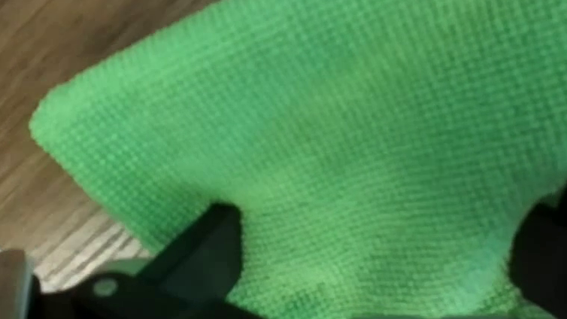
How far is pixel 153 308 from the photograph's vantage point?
100mm

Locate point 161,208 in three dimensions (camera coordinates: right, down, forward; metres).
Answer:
(-0.032, 0.012, 0.142)

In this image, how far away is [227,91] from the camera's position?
0.409 feet

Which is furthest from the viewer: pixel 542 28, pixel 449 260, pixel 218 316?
pixel 449 260

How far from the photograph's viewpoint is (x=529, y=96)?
0.394ft

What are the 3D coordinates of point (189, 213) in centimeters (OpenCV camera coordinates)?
(-2.5, 1.4, 14.5)

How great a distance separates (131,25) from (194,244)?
5.4 centimetres

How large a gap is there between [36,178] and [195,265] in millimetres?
65

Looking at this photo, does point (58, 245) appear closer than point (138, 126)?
No

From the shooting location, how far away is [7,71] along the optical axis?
0.14 m

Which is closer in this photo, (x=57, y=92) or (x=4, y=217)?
(x=57, y=92)

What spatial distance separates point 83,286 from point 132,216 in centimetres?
3.7

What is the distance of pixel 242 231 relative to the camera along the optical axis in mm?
146

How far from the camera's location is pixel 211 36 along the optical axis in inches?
4.76

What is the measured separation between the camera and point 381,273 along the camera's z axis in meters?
0.15

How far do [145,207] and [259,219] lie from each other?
0.097ft

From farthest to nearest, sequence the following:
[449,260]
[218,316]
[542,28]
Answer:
[449,260] → [542,28] → [218,316]

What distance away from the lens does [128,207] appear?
141mm

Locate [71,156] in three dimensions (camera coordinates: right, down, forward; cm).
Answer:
(-5.2, -0.1, 13.4)

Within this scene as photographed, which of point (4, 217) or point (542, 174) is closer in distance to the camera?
point (542, 174)

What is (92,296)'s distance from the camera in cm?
10.4
